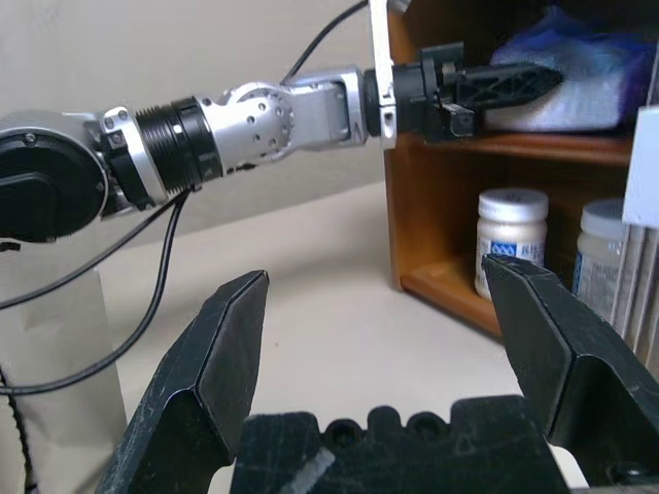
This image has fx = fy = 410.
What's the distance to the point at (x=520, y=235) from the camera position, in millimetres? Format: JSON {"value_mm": 328}
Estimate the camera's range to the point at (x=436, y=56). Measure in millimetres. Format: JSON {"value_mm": 282}
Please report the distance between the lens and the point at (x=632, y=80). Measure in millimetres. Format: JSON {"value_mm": 246}
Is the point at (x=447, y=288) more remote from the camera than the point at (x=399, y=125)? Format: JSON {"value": true}
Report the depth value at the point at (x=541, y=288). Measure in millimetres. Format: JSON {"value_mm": 83}
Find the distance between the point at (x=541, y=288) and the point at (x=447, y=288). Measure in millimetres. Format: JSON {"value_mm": 310}
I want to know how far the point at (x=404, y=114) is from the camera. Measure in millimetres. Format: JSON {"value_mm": 291}
